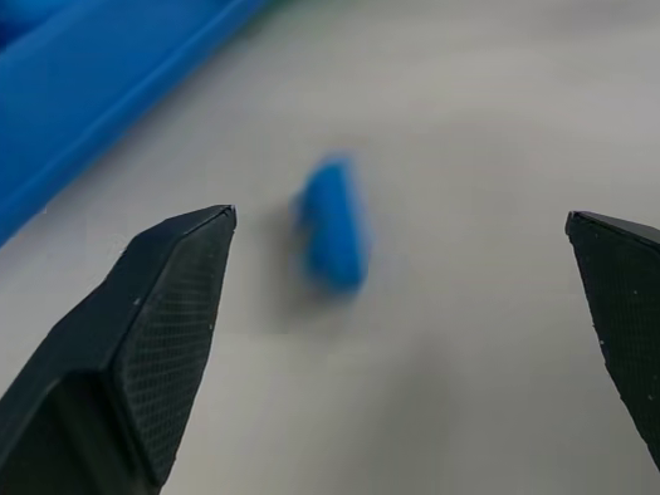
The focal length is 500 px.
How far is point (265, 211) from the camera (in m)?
0.139
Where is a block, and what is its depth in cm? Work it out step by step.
Location: (332, 223)
Endpoints: (321, 165), (340, 293)
Span in pixels = sqrt((340 - 321)**2 + (293 - 165)**2) = 129 px
Physical span ~ 3.7 cm
Distance from the camera = focal length * physical span / span in pixels = 500 * 3.7 / 129 = 14.3 cm
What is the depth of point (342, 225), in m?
0.132
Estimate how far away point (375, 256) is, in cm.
13.3
